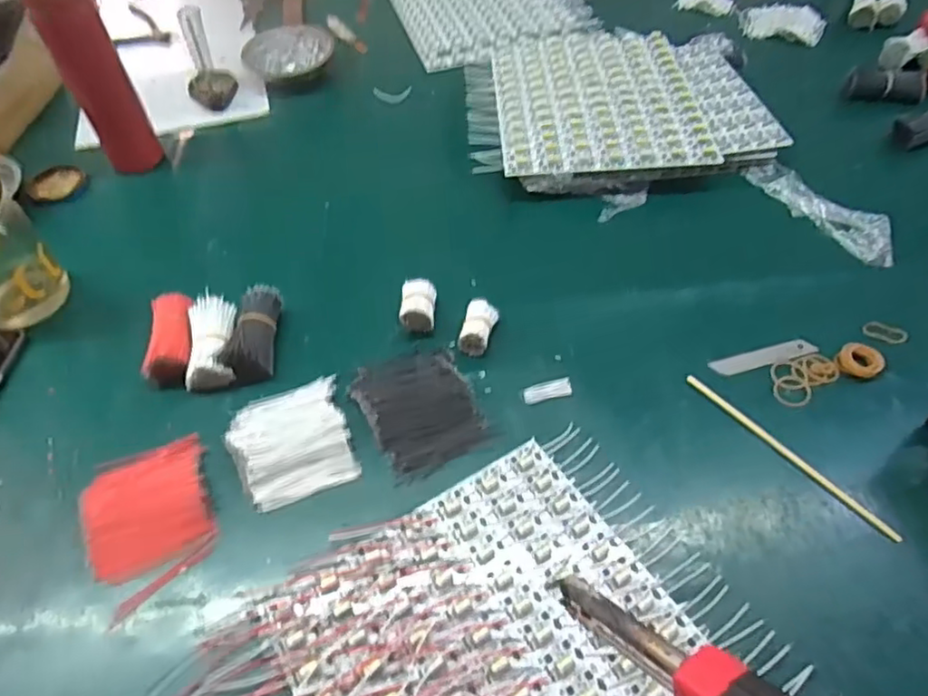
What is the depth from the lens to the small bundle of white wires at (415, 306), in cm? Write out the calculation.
Edge pixels: (420, 278), (415, 333)
True size across the line of sight ≈ 5.5 cm
Size in pixels = sqrt((420 - 415)^2 + (333 - 278)^2) = 55 px
Focal length ≈ 630 px
Distance from the camera = focal length * true size / size in pixels = 630 * 5.5 / 55 = 63.0 cm
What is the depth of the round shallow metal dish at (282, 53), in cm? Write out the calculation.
Edge pixels: (242, 61), (334, 43)
True size across the line of sight ≈ 13.9 cm
Size in pixels = sqrt((334 - 242)^2 + (61 - 43)^2) = 94 px
Distance from the camera = focal length * true size / size in pixels = 630 * 13.9 / 94 = 93.2 cm
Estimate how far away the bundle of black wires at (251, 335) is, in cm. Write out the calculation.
Edge pixels: (256, 284), (243, 386)
True size across the line of sight ≈ 9.8 cm
Size in pixels = sqrt((256 - 243)^2 + (386 - 284)^2) = 103 px
Distance from the camera = focal length * true size / size in pixels = 630 * 9.8 / 103 = 59.9 cm
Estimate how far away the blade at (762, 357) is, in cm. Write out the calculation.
Edge pixels: (713, 370), (813, 344)
True size across the line of sight ≈ 9.5 cm
Size in pixels = sqrt((813 - 713)^2 + (370 - 344)^2) = 103 px
Distance from the camera = focal length * true size / size in pixels = 630 * 9.5 / 103 = 58.1 cm
